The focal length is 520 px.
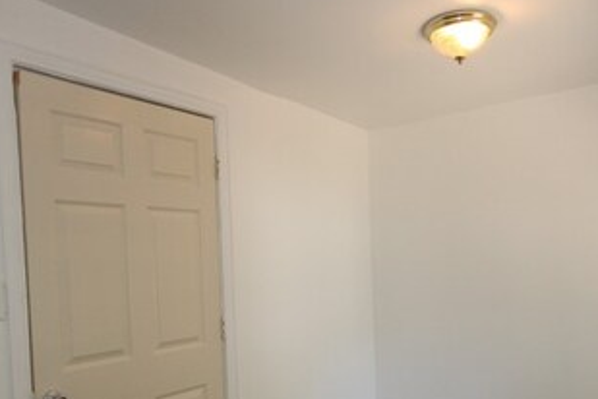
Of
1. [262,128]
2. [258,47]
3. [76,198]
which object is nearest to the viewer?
[76,198]

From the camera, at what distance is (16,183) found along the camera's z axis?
187 cm

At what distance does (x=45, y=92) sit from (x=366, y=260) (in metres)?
2.32

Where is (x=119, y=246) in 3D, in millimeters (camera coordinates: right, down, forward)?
(-715, 203, 2156)

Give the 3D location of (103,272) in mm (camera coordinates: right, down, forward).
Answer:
(-756, 295, 2087)

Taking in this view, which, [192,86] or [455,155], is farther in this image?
[455,155]

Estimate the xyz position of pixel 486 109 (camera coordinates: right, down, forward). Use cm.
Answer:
(119, -55, 329)

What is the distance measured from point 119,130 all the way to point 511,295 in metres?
2.37

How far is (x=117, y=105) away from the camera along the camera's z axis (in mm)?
2239

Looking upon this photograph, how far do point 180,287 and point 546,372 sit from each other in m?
2.18

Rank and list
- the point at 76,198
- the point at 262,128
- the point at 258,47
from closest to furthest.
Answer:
the point at 76,198 < the point at 258,47 < the point at 262,128

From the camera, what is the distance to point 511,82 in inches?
114

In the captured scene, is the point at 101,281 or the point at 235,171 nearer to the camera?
the point at 101,281

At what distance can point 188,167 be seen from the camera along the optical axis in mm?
2487

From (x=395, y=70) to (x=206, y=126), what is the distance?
97 cm

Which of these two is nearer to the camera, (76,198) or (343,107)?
(76,198)

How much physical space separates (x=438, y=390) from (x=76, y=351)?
234 cm

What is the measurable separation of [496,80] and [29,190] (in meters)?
2.29

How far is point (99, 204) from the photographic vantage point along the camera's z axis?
2.11m

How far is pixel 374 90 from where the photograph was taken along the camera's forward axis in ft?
9.75

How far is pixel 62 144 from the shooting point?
2036 millimetres

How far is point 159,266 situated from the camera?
2.30m

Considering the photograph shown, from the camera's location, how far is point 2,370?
5.74 ft
